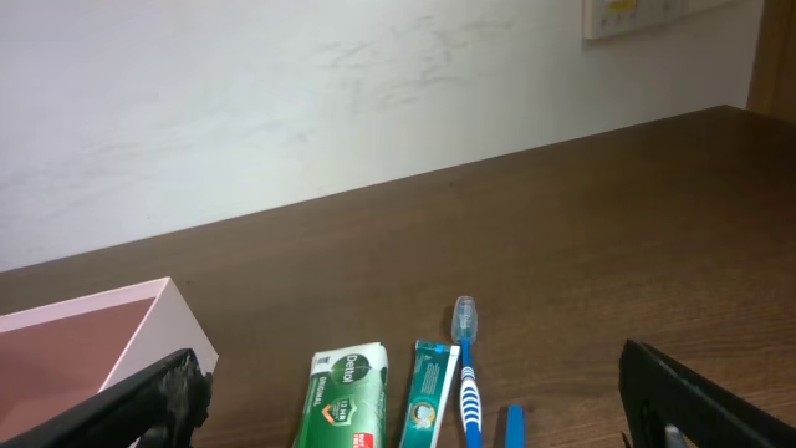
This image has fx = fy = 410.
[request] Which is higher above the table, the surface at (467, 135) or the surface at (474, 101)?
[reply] the surface at (474, 101)
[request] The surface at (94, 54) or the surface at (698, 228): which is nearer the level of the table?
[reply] the surface at (698, 228)
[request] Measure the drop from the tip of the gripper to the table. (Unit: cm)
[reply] 17.0 cm
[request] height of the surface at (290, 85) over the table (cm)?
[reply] 17.0 cm
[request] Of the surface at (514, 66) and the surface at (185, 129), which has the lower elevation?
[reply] the surface at (514, 66)
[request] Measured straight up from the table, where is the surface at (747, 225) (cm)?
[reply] 0.0 cm
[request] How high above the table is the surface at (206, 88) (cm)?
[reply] 19.2 cm
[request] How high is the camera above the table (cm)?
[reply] 24.5 cm
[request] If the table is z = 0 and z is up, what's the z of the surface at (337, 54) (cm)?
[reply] 19.5 cm
